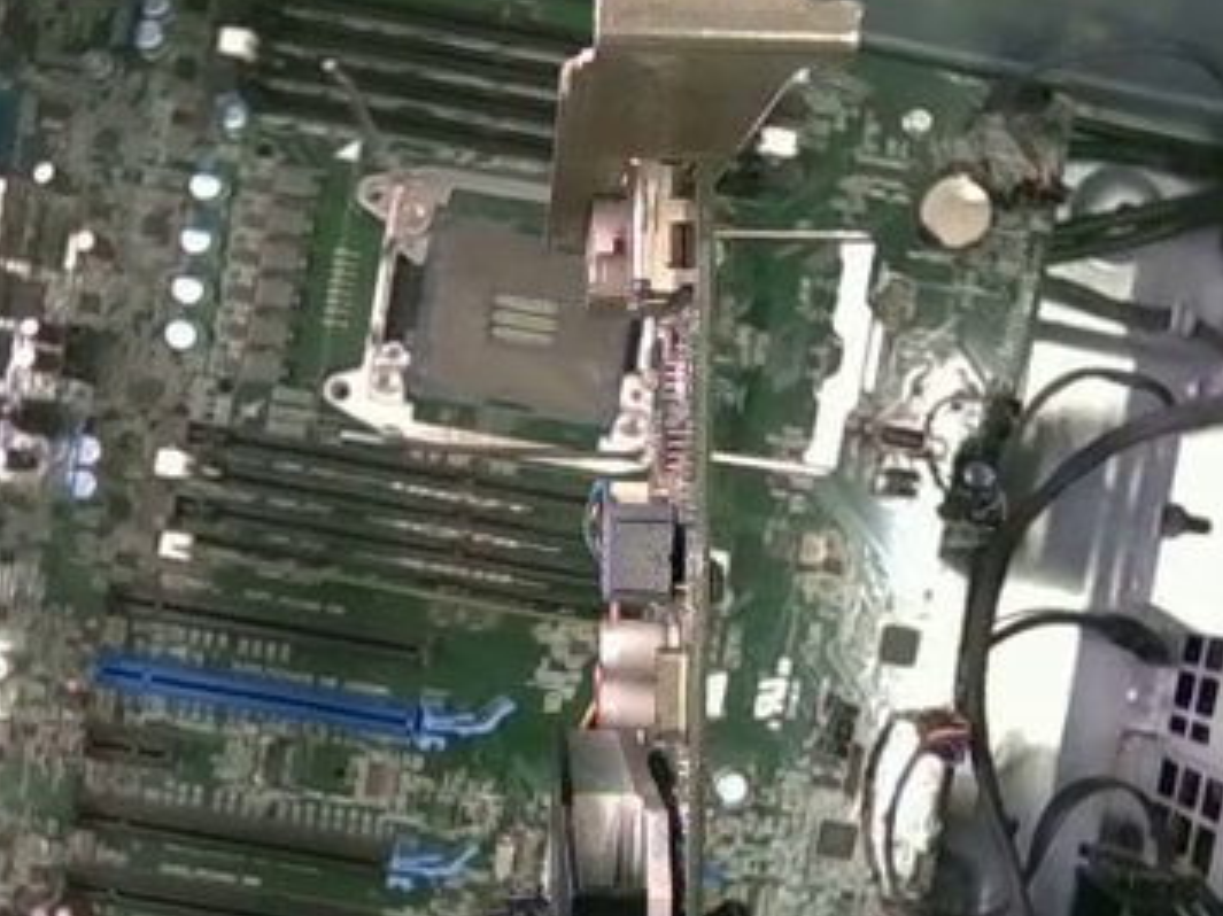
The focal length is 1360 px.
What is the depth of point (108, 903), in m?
0.384
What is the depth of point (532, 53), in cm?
37.3
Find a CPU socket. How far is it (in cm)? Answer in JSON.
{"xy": [490, 356], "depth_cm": 37.7}
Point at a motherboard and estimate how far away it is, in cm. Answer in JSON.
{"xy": [284, 411], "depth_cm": 37.8}
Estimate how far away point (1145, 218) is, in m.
0.395
